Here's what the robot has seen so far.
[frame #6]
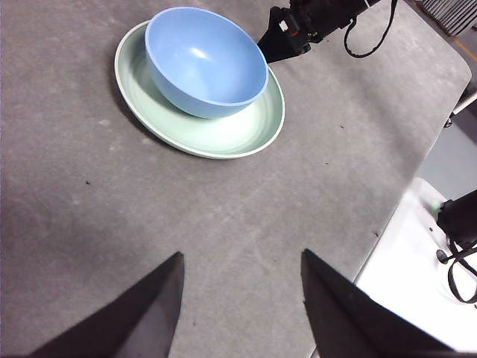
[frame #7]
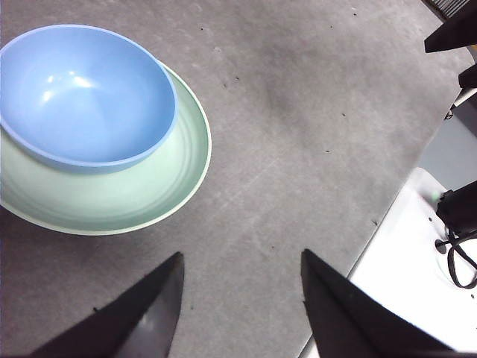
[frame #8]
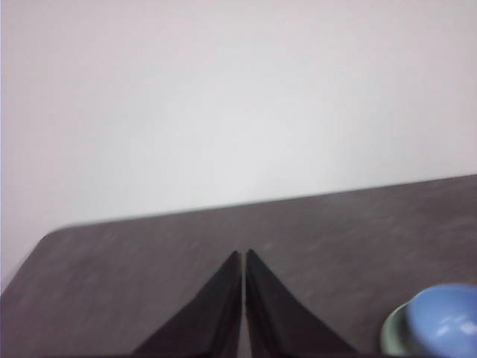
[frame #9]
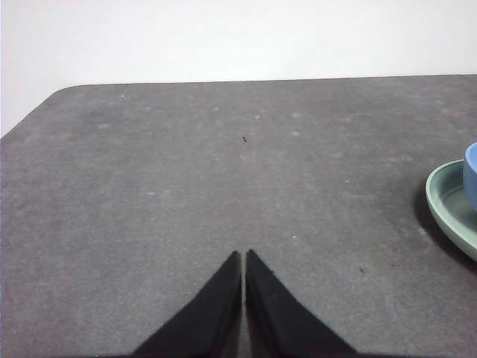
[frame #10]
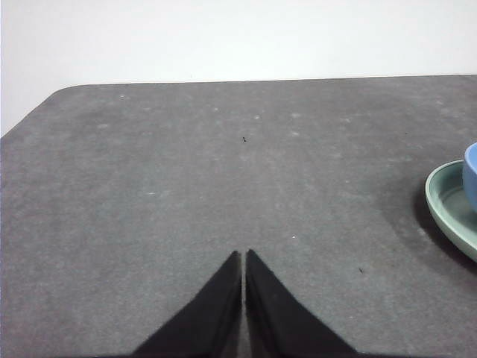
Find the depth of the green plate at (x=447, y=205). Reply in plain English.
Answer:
Approximately 13.6 in.
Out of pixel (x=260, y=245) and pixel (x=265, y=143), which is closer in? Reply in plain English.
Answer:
Pixel (x=260, y=245) is in front.
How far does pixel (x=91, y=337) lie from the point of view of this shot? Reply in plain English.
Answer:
8.8 in from the camera.
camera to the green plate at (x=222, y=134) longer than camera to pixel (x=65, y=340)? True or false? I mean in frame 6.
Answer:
true
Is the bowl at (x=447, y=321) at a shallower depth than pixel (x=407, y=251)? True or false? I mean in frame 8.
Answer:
true
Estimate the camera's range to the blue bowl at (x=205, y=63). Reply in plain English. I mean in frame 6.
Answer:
Approximately 16.6 in.
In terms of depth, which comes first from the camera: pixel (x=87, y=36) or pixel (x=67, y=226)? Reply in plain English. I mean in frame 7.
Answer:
The nearer one is pixel (x=67, y=226).
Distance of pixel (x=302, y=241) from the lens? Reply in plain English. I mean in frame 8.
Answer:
Approximately 25.0 in.
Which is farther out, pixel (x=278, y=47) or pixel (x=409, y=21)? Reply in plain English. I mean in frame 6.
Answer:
Pixel (x=409, y=21) is deeper.
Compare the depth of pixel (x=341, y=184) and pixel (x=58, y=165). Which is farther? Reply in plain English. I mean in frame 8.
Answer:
I'd go with pixel (x=341, y=184).
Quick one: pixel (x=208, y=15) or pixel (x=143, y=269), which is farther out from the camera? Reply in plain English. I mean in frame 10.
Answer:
It's pixel (x=208, y=15).
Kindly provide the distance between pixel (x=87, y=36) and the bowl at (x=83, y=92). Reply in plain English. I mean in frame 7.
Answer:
~1.9 in
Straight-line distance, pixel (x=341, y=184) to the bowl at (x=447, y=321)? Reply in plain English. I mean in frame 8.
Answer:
18.0 in
